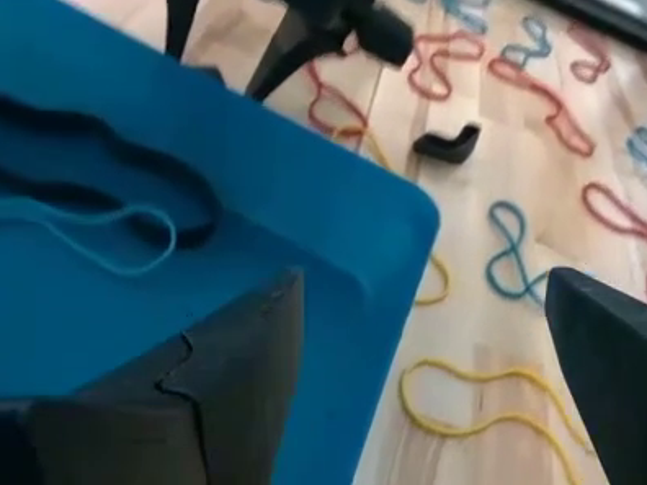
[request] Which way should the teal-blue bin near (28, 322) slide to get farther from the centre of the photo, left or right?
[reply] left
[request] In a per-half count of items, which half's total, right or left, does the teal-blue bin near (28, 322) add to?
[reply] left
